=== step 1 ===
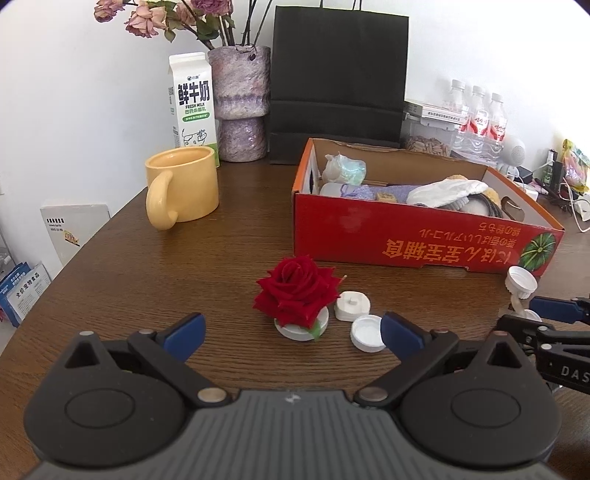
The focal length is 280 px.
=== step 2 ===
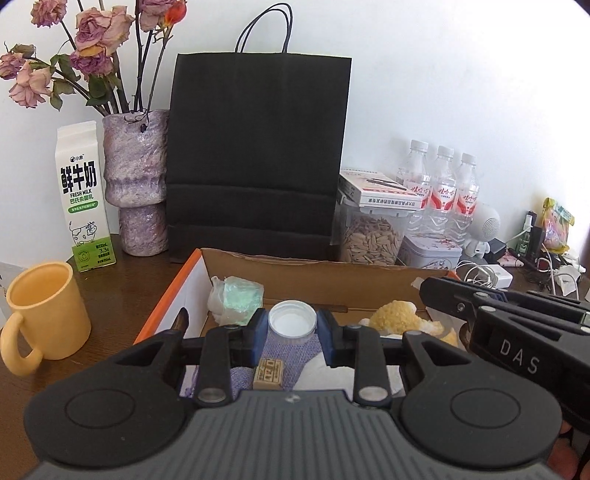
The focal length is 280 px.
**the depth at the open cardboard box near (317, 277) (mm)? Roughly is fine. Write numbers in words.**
three hundred thirty-one millimetres

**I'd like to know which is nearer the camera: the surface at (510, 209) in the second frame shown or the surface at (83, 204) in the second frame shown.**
the surface at (83, 204) in the second frame shown

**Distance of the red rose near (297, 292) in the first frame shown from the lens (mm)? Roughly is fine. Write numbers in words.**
one hundred eighty millimetres

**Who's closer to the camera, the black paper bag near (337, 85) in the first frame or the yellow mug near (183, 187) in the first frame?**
the yellow mug

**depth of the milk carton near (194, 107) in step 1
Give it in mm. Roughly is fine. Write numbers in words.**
four hundred twenty-seven millimetres

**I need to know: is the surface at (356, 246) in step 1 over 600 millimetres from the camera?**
no

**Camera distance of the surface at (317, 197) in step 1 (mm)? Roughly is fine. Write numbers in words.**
two hundred thirty millimetres

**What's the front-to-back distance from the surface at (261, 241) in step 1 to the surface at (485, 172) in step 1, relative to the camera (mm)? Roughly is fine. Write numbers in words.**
ninety-three millimetres

